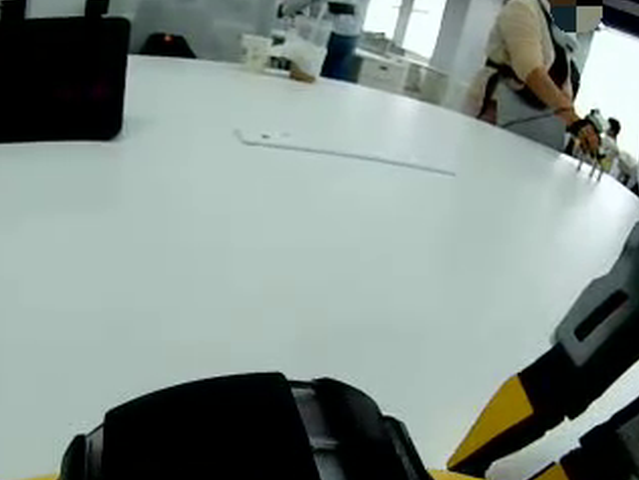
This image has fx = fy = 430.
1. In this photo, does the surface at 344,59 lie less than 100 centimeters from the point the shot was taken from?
No.
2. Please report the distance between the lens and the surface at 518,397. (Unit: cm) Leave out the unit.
15.2
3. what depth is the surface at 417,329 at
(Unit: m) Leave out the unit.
0.253
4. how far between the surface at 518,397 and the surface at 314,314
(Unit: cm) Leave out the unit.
12.2
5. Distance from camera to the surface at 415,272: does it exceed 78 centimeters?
No.
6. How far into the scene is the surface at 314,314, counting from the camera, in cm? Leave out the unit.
23.7
